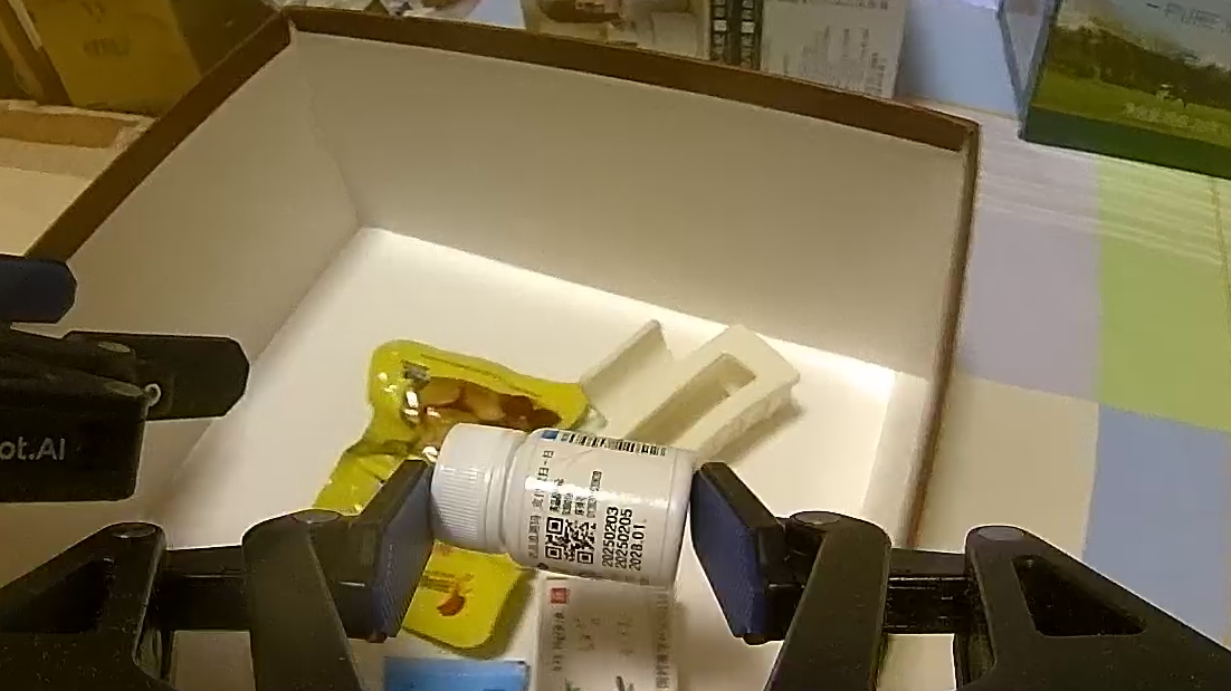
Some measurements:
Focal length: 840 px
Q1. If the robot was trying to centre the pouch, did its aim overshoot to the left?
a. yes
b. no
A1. b.

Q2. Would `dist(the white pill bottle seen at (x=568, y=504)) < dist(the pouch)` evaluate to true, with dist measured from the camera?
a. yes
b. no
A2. a.

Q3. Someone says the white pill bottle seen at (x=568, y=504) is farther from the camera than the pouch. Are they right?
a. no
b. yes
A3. a.

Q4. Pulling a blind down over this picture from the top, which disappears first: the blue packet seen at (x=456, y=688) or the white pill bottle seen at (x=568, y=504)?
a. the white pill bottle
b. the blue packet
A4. a.

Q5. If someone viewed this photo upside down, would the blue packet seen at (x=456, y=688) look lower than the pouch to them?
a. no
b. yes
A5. a.

